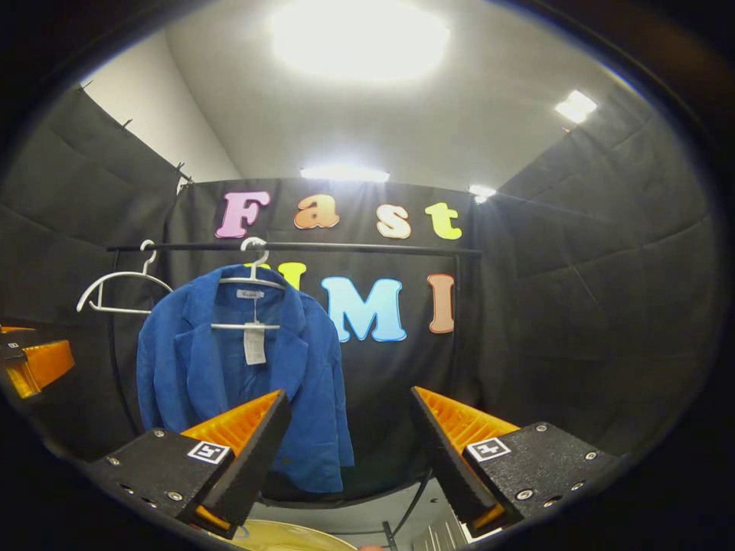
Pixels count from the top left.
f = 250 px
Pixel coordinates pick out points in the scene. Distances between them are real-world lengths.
the point at (270, 260) to the point at (468, 282) dist = 37.3in
the point at (281, 112) to the point at (361, 224) dist = 66.1in
the point at (444, 317) to the point at (443, 117) dist = 80.7in
